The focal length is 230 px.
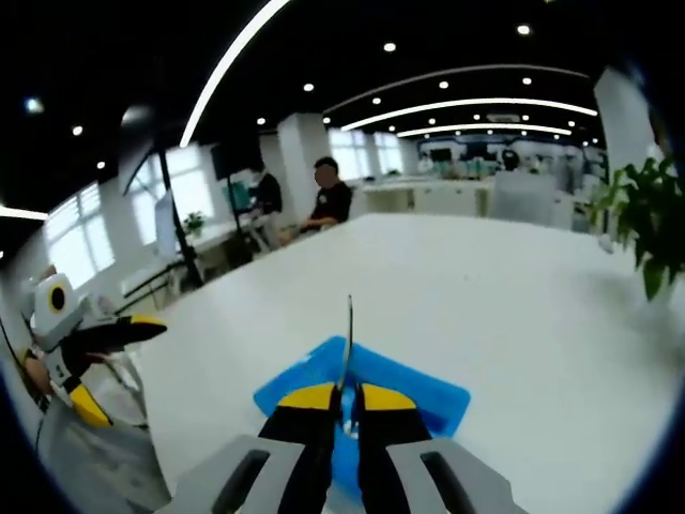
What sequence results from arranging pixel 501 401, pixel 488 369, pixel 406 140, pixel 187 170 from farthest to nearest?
pixel 406 140 → pixel 187 170 → pixel 488 369 → pixel 501 401

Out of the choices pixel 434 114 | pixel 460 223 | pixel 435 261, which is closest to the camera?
pixel 435 261

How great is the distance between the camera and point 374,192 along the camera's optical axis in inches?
126.95

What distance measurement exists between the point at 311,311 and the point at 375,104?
476.1 centimetres

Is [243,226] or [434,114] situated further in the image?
[434,114]

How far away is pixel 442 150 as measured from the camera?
14.413 feet

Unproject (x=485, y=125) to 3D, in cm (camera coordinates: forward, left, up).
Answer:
(372.3, -328.0, 346.6)

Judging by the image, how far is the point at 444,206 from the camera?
91.36 inches

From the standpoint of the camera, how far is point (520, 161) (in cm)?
335.9

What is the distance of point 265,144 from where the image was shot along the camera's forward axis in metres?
3.655

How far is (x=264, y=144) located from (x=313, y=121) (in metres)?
1.067

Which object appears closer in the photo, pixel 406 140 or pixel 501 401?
pixel 501 401

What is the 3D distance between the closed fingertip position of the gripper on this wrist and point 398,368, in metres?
0.090

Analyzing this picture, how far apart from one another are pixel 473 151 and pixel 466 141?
399 millimetres

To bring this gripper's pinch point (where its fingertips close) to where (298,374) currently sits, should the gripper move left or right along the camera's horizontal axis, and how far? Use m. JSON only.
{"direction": "left", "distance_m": 0.055}

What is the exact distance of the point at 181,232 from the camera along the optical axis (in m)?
0.708

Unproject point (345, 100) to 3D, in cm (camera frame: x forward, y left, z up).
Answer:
(313.2, 0.8, 304.2)

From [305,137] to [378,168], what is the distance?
260.4 cm

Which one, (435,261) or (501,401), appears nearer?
(501,401)

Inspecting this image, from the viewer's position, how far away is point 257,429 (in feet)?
0.648

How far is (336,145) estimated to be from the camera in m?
4.473

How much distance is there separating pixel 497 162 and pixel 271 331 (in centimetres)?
554.6

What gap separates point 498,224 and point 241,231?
5.888ft

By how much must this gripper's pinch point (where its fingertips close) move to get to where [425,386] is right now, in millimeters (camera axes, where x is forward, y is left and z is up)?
(52, -68, -40)

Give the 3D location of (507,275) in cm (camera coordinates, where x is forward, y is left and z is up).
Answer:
(39.6, -34.7, -0.5)

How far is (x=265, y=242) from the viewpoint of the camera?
7.419ft

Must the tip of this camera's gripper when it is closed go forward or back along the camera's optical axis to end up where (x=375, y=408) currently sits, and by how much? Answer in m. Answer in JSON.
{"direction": "back", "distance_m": 0.049}
